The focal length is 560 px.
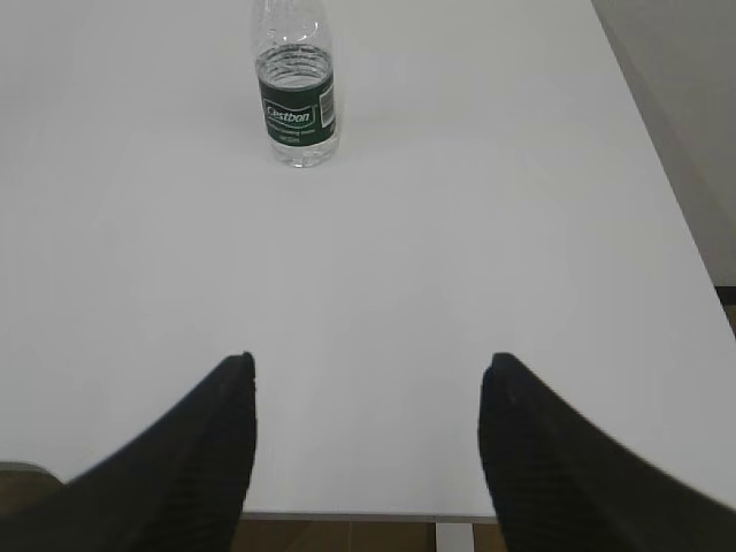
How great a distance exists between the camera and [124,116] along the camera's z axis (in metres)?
0.524

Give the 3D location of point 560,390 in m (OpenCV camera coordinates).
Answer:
(0.122, 0.087, 0.363)

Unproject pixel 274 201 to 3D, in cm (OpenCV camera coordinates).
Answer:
(-7.9, -4.4, 46.2)

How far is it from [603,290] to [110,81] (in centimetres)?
48.6

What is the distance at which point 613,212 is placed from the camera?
0.456m

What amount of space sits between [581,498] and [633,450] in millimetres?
314

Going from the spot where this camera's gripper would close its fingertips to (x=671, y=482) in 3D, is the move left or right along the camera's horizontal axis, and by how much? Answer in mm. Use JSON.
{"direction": "right", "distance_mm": 40}

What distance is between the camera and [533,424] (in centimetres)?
8.8

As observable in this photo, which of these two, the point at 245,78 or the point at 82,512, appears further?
the point at 245,78

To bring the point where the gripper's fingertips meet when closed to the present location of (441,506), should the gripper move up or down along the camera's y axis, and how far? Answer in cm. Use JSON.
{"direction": "down", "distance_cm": 11.7}

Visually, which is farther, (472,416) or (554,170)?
(554,170)

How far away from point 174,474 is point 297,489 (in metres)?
0.273

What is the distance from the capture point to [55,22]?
61.3 cm

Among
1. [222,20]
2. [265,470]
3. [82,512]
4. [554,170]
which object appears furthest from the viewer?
[222,20]

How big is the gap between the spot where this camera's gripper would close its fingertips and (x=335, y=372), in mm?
255

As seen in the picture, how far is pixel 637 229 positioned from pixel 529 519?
40.5 cm

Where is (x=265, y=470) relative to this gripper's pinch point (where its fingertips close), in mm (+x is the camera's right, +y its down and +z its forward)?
(-61, 101, 211)

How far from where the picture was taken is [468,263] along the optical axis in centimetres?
42.4

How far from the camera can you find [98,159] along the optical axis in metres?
0.490

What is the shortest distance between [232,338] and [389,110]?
268mm

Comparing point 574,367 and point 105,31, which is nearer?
point 574,367

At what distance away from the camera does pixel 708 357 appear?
0.379 metres

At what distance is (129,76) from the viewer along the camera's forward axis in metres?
0.559

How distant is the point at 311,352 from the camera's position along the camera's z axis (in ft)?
1.241

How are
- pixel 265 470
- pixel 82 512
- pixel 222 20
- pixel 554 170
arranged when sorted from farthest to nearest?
1. pixel 222 20
2. pixel 554 170
3. pixel 265 470
4. pixel 82 512

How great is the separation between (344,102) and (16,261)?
0.305m

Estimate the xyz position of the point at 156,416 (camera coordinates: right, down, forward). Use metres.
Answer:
(-0.132, 0.100, 0.351)
